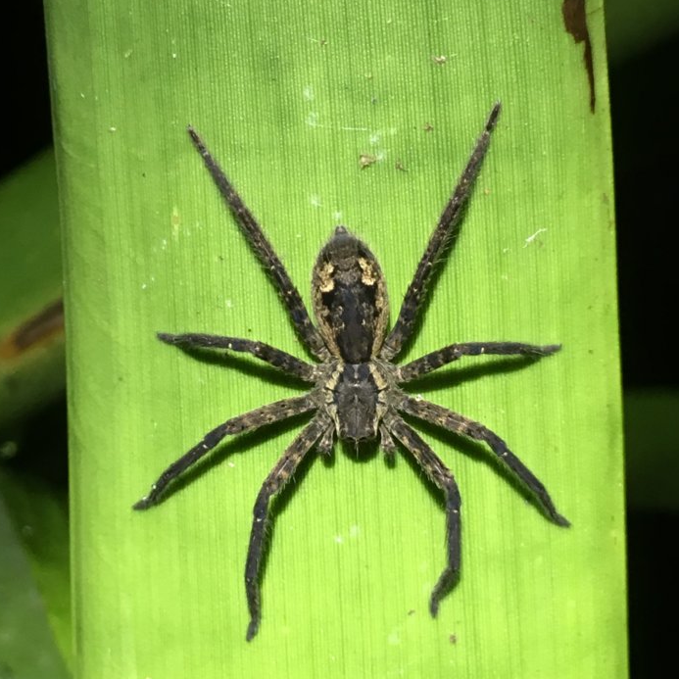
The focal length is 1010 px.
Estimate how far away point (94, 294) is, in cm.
8.2
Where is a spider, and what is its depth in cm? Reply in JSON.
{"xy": [355, 371], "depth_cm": 9.7}
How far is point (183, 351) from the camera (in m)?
0.086
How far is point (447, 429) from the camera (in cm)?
9.1
